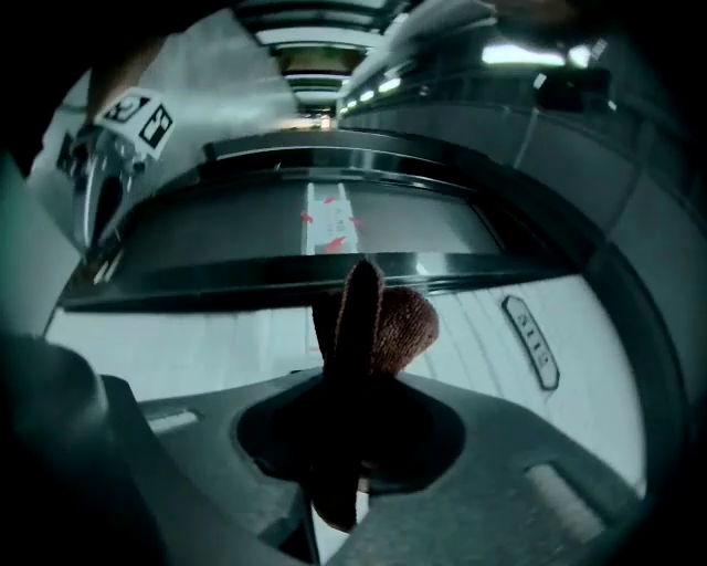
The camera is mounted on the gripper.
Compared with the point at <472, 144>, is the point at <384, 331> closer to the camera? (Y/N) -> Y.
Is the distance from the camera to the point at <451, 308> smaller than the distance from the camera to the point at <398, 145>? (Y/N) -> Y.
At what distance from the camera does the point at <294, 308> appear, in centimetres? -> 28.9 cm or so.
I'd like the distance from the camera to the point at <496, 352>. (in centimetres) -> Its depth is about 27.0 cm.
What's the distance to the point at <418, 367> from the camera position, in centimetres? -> Depth: 24.6 cm.
